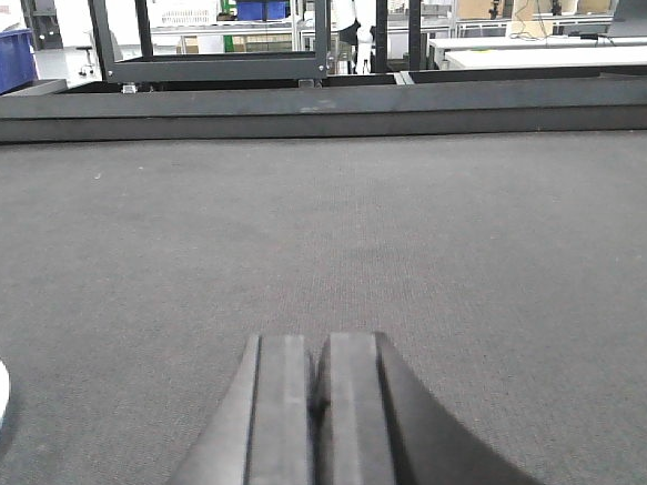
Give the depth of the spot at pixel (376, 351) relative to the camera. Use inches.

Looks like 4.1 in.

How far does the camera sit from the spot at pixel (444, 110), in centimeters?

Somewhere near 91.7 cm.

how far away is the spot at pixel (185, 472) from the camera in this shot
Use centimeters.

That's 7.5 cm.

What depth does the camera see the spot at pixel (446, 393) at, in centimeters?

It's about 35.0 cm away.

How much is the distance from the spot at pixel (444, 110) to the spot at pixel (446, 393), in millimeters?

Looks like 661 mm.

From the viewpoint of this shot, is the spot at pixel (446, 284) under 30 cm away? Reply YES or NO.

NO

